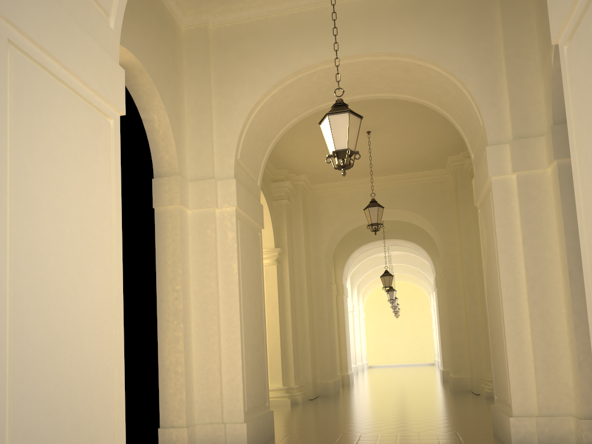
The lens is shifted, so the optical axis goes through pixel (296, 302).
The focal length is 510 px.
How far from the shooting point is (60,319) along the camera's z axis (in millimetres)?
3540

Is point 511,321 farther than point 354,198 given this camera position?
No

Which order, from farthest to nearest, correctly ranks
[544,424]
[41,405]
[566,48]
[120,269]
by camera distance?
[544,424]
[120,269]
[566,48]
[41,405]

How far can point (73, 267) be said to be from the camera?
12.2ft

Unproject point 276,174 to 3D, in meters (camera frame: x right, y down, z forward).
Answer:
(-0.57, -3.69, 14.54)

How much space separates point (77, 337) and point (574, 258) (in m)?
5.56

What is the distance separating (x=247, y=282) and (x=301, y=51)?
11.6 ft

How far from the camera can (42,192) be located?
3448 mm

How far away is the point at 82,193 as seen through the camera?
3892mm

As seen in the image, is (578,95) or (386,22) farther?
(386,22)

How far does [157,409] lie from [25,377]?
3.99m

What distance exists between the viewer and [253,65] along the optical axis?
301 inches

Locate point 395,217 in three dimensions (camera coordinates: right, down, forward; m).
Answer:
(3.24, -2.78, 16.45)

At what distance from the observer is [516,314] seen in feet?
21.5

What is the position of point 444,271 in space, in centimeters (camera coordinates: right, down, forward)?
(445, -94, 1520)

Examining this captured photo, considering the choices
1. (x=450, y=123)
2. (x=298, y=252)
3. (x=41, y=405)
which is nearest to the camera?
(x=41, y=405)

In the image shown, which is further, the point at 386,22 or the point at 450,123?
the point at 450,123

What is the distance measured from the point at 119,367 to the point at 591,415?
526 centimetres

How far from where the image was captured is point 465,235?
46.0 feet

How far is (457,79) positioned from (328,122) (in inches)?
105

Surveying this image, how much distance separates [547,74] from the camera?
20.8 ft

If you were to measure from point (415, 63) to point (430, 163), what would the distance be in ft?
25.0

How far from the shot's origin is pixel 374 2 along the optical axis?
7323 mm
